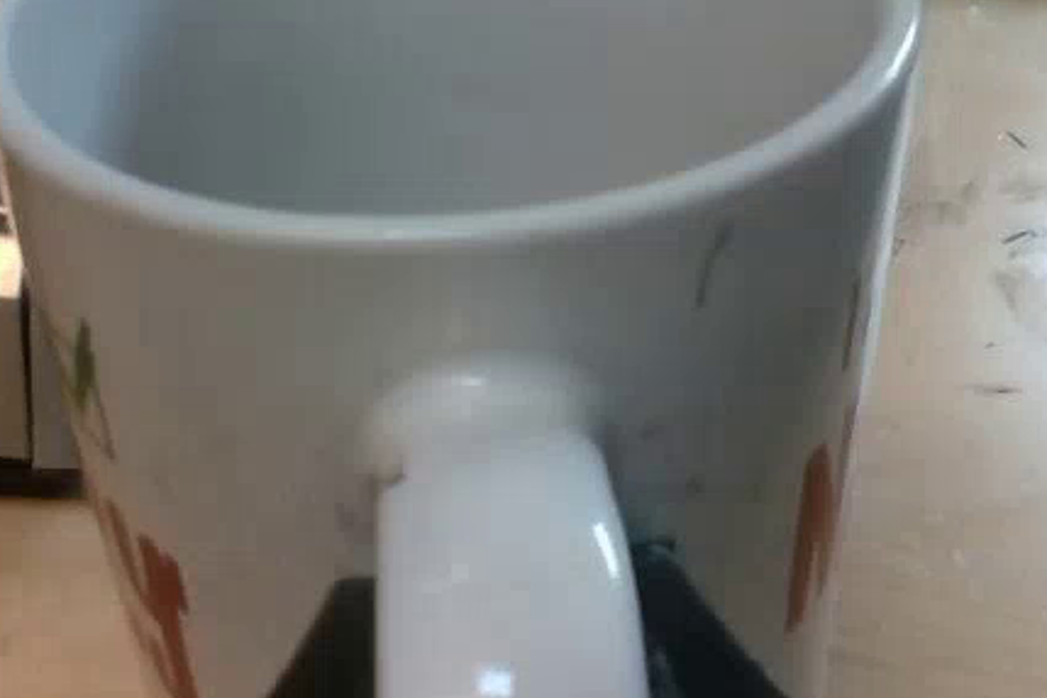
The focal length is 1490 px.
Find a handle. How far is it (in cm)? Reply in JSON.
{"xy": [501, 650], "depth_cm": 8.5}
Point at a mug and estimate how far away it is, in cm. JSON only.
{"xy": [452, 137], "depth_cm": 17.4}
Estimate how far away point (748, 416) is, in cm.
12.3
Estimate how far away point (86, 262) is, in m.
0.113
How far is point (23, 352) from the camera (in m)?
0.254
